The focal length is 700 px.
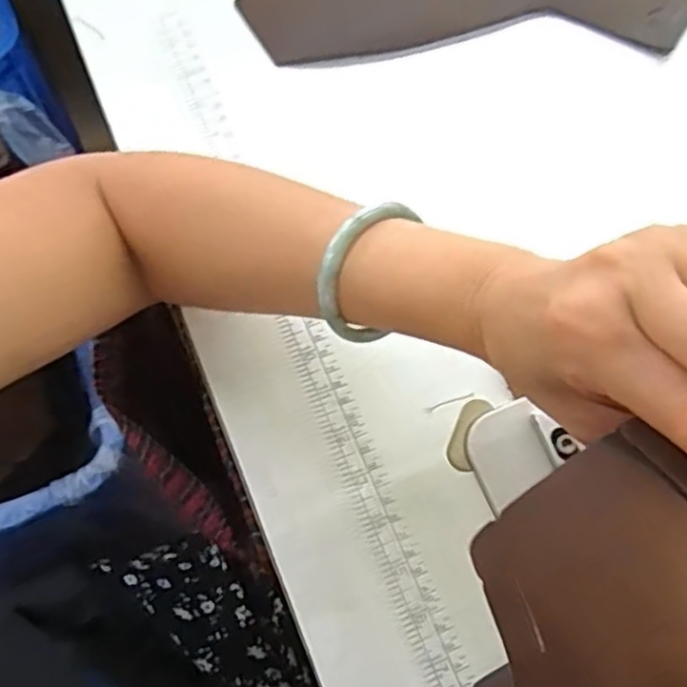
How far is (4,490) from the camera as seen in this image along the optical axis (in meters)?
0.556

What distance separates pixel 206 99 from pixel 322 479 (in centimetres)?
25.6

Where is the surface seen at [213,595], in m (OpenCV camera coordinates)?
(-0.094, 0.185, 0.503)

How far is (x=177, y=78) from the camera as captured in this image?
46.8 cm

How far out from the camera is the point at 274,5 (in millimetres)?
498

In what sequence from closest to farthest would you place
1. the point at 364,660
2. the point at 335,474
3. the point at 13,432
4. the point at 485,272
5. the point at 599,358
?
the point at 599,358 < the point at 485,272 < the point at 364,660 < the point at 335,474 < the point at 13,432

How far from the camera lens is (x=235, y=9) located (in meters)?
0.493

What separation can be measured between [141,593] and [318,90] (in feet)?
1.212

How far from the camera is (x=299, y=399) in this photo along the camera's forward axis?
0.384 meters

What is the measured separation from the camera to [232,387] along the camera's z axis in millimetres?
386

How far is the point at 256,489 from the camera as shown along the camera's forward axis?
1.199 feet

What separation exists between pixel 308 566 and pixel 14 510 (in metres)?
0.281

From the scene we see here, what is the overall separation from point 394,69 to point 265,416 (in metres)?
0.253

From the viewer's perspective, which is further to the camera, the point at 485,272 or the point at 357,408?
the point at 357,408

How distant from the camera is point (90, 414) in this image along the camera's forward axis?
21.75 inches

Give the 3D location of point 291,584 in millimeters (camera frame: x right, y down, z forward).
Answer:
(-26, 122, 344)

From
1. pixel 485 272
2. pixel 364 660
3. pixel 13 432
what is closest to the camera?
pixel 485 272

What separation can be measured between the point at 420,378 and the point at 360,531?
9.3cm

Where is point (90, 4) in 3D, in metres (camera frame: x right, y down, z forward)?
(-0.158, -0.212, 0.486)

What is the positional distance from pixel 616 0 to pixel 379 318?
34.6 cm

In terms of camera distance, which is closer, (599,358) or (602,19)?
(599,358)

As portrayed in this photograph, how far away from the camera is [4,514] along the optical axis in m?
0.521

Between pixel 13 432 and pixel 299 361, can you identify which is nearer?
pixel 299 361
